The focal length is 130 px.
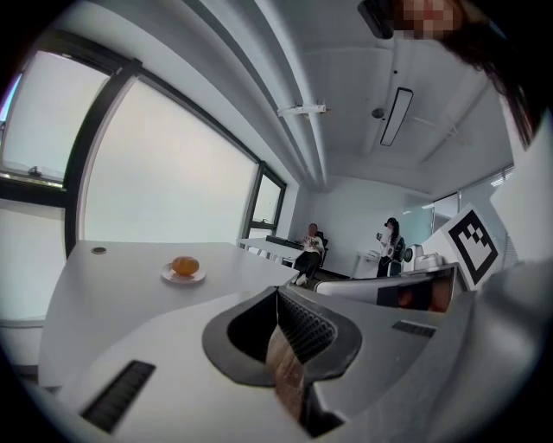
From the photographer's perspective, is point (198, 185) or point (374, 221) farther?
point (374, 221)

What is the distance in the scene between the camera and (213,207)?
4.109 feet

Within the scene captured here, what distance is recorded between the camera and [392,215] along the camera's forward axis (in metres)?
2.52

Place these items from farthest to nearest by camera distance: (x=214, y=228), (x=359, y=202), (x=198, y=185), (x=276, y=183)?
(x=359, y=202), (x=276, y=183), (x=214, y=228), (x=198, y=185)

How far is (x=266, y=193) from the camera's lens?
206.3 cm

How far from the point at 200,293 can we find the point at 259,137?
1309 mm

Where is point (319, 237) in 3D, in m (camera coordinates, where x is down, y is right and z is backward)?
(0.327, 0.892, -2.625)

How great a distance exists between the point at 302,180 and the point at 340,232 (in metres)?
1.52

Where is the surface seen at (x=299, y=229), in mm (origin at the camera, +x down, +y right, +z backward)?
(190, 551, -3078)

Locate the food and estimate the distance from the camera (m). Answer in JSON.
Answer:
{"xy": [185, 265], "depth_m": 0.351}

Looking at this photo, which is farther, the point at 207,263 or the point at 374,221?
the point at 374,221

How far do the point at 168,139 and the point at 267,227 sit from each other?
1.83 metres

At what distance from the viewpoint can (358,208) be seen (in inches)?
111.79

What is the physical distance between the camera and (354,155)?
295.5 cm

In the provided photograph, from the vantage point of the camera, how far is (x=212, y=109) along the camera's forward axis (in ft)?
2.63

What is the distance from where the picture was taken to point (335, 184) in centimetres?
308.4

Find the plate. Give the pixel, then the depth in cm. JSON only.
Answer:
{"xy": [171, 276], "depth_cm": 33.0}

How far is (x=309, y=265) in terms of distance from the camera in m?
2.01

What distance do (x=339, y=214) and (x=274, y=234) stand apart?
1701 mm
